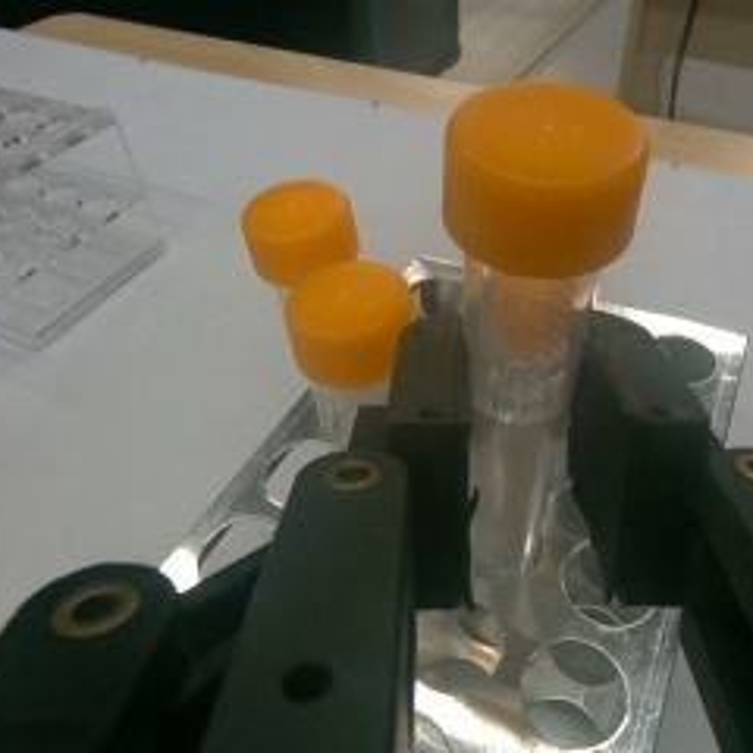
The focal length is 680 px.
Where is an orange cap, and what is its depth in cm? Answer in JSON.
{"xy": [547, 152], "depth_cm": 6.3}
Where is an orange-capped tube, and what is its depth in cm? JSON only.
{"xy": [296, 221], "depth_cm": 12.5}
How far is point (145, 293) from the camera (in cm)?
31.7
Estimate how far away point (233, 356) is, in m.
0.29
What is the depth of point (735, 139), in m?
0.47
